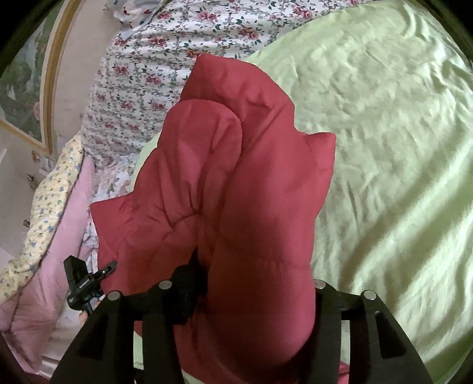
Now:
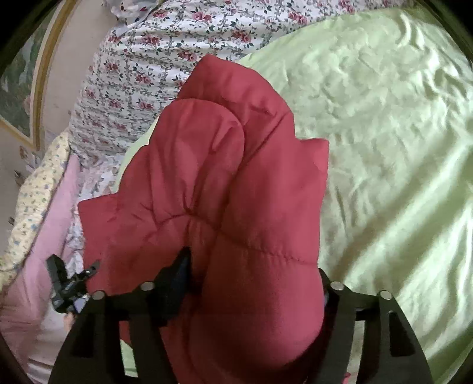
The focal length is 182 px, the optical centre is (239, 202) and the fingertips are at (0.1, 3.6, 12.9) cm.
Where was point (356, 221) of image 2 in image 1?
[367, 217]
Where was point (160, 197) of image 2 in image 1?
[171, 198]
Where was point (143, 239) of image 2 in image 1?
[159, 239]
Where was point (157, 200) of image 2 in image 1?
[168, 201]
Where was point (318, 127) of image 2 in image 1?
[329, 123]
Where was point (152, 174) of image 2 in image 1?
[161, 176]
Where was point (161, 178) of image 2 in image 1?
[169, 180]
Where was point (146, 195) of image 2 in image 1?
[158, 196]
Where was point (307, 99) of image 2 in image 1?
[317, 95]
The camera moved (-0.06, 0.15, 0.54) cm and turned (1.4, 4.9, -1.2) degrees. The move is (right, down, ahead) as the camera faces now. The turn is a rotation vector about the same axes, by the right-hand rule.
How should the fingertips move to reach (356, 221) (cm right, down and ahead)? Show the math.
Same point in image 1: (367, 217)
Lens distortion: too large to triangulate
Estimated depth ≈ 12.2 cm
Right of the camera ≈ 9.2 cm
Down from the camera ≈ 1.6 cm
Offset = (right, down, depth) - fingertips = (9.2, 1.6, 12.2) - (0.1, 3.6, 12.9) = (9.1, -2.0, -0.7) cm
Is that point where the fingertips would close? no
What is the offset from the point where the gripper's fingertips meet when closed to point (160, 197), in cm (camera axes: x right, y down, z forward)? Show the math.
Same point in image 1: (171, 198)
Lens distortion: small
Corrected for the turn = (171, 198) rotated by (-1.4, -4.9, 1.2) degrees = (153, 201)
Disparity in x = 153 - 160 = -7 px, too small to triangulate
Estimated depth ≈ 13.2 cm
Right of the camera ≈ -6.2 cm
Down from the camera ≈ -0.4 cm
Offset = (right, down, depth) - fingertips = (-6.2, -0.4, 13.2) - (0.1, 3.6, 12.9) = (-6.3, -4.0, 0.3) cm
Is that point where the fingertips would close? no
